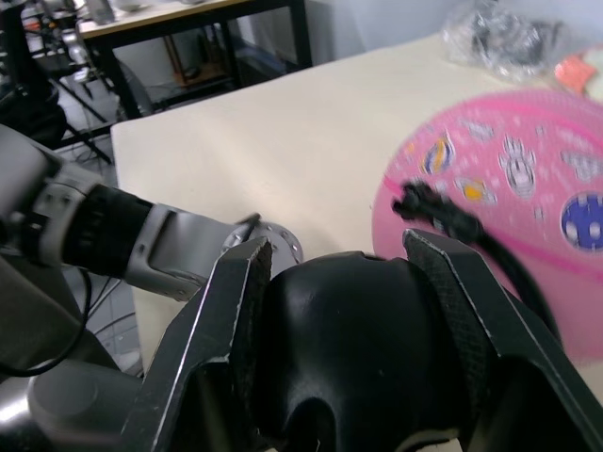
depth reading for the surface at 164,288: 27 cm
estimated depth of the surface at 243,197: 47 cm
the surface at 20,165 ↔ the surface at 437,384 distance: 27 cm
